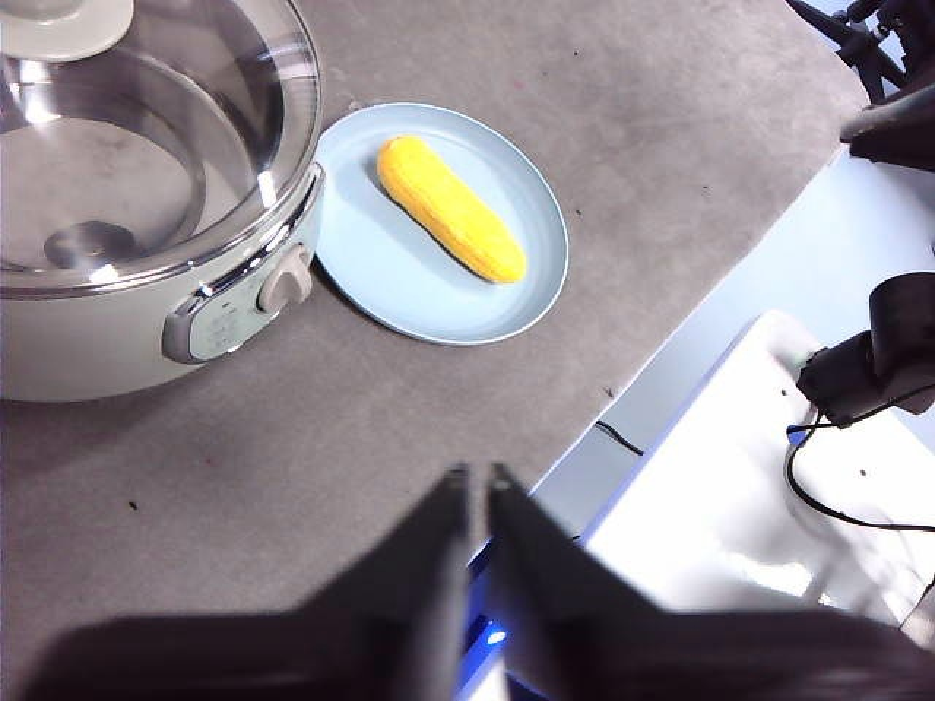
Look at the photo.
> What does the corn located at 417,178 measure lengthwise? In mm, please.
136 millimeters
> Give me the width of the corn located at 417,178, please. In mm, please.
44 millimeters
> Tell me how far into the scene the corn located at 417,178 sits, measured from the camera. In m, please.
0.470 meters
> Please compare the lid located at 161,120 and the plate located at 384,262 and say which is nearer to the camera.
the lid
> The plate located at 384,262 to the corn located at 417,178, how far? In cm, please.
6.4 centimeters
